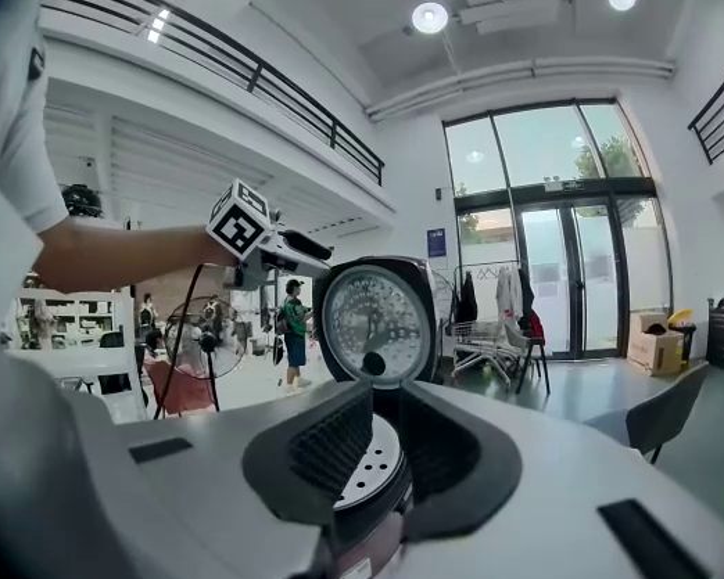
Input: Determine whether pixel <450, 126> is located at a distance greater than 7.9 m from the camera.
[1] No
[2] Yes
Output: [1] No
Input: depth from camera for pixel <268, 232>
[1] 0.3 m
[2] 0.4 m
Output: [1] 0.3 m
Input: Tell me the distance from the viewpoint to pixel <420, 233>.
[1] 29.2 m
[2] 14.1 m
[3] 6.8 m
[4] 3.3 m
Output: [4] 3.3 m
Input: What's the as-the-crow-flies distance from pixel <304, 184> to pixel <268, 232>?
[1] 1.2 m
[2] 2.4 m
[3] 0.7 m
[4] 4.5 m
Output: [2] 2.4 m
